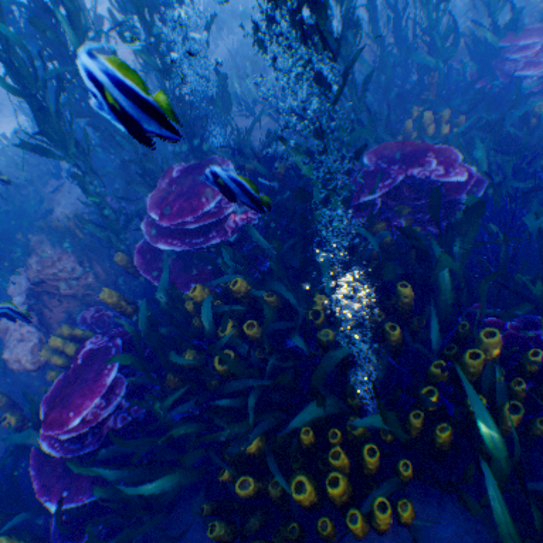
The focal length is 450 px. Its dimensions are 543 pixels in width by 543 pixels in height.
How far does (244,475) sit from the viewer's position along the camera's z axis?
3.44 metres

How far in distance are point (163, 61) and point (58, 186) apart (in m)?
5.78

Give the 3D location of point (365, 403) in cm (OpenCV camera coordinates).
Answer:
(76, 110, 387)

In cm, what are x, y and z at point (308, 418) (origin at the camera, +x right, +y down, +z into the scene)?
(24, 104, 322)

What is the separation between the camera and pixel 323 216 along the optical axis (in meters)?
3.96

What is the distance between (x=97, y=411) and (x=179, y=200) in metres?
2.23

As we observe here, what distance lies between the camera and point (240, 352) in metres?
4.01

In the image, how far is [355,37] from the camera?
540 cm

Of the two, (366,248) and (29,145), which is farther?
(29,145)

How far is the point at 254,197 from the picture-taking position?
3320 millimetres

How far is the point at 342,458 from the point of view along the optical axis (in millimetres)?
3119

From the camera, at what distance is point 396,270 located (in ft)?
12.9

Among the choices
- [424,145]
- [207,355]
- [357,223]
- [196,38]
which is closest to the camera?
[207,355]

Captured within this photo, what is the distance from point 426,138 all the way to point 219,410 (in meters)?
5.01

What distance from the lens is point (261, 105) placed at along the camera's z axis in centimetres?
961

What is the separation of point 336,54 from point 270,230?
70.3 inches

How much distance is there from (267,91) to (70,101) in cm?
459

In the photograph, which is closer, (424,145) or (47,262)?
(424,145)

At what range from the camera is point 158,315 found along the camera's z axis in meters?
5.36

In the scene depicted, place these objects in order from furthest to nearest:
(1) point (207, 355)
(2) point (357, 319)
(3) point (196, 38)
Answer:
(3) point (196, 38) > (1) point (207, 355) > (2) point (357, 319)

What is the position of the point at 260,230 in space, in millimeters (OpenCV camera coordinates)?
(-154, -465, 5140)

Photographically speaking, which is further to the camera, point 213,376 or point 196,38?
point 196,38

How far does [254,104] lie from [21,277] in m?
5.70
